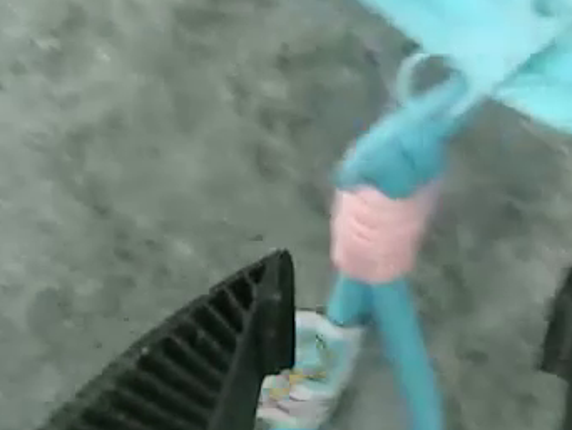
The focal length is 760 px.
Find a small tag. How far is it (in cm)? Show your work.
Location: (300, 395)
Endpoints: (284, 425), (334, 323)
Apparent size = √((334 − 284)² + (425 − 323)²) = 114 px
True size ≈ 2.7 cm
Distance from the camera = focal length × true size / apparent size = 760 × 2.7 / 114 = 18.0 cm
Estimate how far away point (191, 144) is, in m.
0.201
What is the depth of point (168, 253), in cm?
19.4
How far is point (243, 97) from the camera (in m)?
0.203
